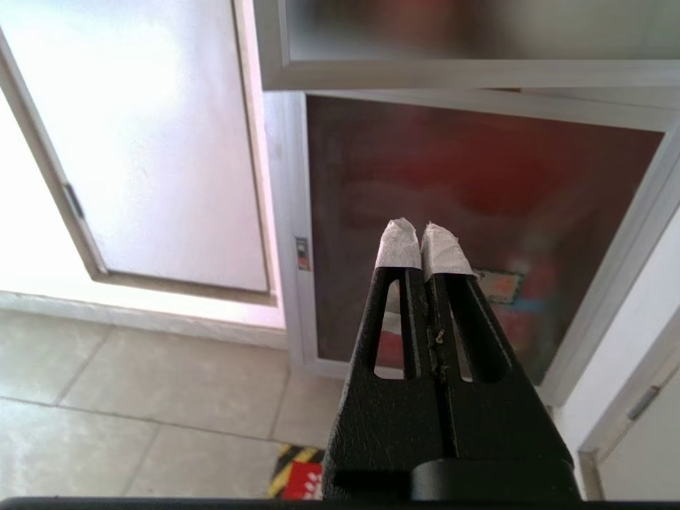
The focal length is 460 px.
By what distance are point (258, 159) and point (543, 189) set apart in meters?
0.637

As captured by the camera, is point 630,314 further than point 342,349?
No

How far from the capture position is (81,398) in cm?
132.7

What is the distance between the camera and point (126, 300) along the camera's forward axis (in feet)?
4.744

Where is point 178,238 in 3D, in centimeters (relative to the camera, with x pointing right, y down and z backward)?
(-43.0, -4.6, -128.7)

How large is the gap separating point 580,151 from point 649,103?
0.361ft

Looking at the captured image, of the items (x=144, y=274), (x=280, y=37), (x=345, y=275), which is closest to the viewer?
(x=280, y=37)

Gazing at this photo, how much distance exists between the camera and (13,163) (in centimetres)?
118.9

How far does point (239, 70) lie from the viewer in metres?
0.951

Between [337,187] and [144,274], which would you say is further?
[144,274]

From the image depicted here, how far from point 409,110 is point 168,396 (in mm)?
1055

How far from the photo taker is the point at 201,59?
3.129ft

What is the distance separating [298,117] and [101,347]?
108.0 cm

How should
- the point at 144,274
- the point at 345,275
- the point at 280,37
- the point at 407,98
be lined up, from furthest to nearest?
the point at 144,274 > the point at 345,275 > the point at 407,98 > the point at 280,37

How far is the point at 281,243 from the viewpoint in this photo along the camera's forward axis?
932 millimetres

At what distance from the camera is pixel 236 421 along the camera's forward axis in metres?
1.266

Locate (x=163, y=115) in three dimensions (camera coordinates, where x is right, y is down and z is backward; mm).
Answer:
(-385, -311, -1053)

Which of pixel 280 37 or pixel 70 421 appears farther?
pixel 70 421

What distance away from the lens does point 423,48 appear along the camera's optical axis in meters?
0.519

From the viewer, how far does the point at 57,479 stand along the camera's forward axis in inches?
45.78

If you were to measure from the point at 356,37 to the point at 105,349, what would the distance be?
1.291 meters

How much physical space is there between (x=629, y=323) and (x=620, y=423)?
197mm

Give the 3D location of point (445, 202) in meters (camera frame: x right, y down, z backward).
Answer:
(0.188, -0.092, -0.788)
